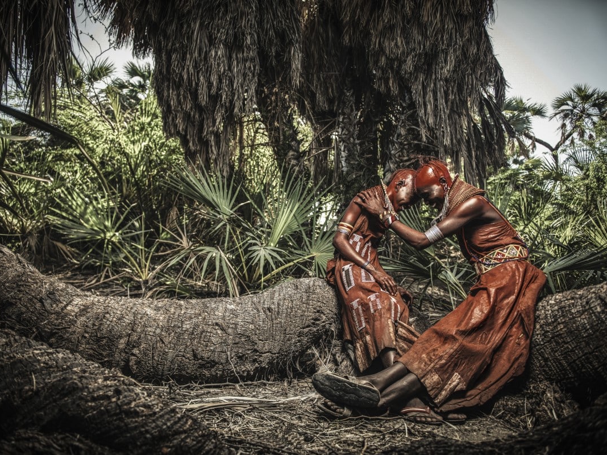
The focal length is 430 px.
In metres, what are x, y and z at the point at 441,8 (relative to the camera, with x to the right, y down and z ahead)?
(1.50, -2.40, 4.78)

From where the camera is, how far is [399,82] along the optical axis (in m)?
5.26

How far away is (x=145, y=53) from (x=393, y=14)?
3259 millimetres

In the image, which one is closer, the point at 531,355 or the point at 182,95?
the point at 531,355

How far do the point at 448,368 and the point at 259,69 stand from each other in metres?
4.09

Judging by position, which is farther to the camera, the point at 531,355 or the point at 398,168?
the point at 398,168

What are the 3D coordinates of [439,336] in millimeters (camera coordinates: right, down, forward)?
(934, 753, 3015)

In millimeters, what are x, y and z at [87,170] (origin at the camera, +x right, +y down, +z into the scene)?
(-3204, -842, 6347)

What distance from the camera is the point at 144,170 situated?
6.27 metres

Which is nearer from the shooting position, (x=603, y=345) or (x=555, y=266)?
(x=603, y=345)

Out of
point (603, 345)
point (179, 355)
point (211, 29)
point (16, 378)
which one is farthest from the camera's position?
point (211, 29)

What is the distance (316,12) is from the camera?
18.9 feet

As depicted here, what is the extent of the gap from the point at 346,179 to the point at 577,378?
3.36 m

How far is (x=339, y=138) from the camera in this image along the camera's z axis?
579 centimetres

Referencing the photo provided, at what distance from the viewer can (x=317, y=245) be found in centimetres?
470

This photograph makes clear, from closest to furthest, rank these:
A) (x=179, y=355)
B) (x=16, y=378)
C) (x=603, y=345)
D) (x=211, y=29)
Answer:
(x=16, y=378) < (x=603, y=345) < (x=179, y=355) < (x=211, y=29)

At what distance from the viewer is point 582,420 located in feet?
6.18

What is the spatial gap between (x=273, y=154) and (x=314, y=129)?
69 centimetres

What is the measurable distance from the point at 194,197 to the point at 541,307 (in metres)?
3.72

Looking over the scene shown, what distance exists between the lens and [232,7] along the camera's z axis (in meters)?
5.09

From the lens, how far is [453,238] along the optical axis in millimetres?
4724

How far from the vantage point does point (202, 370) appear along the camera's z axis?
3.67m

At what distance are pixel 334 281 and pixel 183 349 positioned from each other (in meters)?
1.41
